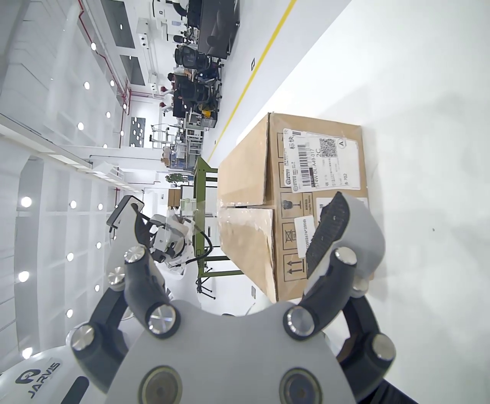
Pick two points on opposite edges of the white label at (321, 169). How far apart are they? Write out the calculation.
Actual size ~ 7.7 cm
Opposite edges: (321, 134), (322, 189)
Size in the image = sqrt((322 - 321)**2 + (189 - 134)**2) = 55 px
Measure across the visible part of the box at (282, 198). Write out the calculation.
Actual size ~ 30.2 cm
Opposite edges: (236, 264), (337, 122)
Size in the image = sqrt((337 - 236)**2 + (264 - 122)**2) = 174 px
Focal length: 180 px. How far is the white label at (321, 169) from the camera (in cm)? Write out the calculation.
Depth = focal length * actual size / size in the image = 180 * 7.7 / 55 = 25.2 cm
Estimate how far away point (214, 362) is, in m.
0.05
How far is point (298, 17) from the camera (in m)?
1.42
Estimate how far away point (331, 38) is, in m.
0.32
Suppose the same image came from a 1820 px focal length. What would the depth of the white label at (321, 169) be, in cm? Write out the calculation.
Depth = focal length * actual size / size in the image = 1820 * 7.7 / 55 = 254.8 cm
